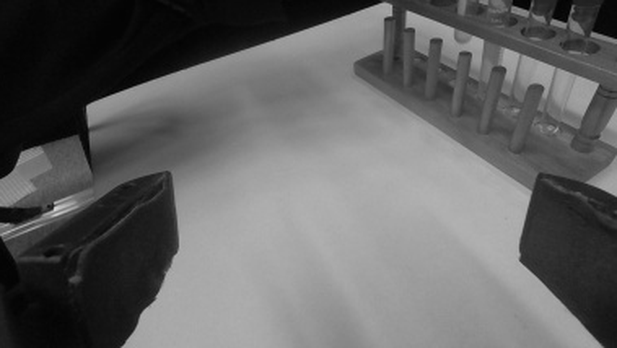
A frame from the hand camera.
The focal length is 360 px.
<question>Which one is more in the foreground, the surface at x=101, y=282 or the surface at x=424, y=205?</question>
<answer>The closer one is the surface at x=101, y=282.</answer>
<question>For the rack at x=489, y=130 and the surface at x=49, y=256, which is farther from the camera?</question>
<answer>I'd go with the rack at x=489, y=130.</answer>
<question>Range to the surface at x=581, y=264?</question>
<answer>Roughly 7.1 cm.</answer>
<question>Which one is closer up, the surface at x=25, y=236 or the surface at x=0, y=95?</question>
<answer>Going with the surface at x=0, y=95.</answer>
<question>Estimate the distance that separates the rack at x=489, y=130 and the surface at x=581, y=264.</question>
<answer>Somewhere around 23.6 cm.</answer>
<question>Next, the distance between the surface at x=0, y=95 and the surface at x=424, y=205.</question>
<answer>About 29.7 cm.</answer>
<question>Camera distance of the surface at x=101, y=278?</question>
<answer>Somewhere near 6.1 cm.</answer>
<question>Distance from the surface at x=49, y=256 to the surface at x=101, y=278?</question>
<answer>The distance is about 0.9 cm.</answer>
